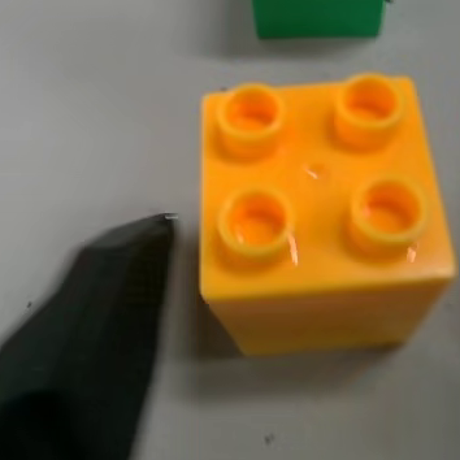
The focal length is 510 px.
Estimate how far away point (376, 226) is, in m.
0.07
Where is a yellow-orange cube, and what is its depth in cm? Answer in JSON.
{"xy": [321, 212], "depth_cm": 7.5}
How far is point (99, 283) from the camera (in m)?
0.08
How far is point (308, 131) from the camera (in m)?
0.08
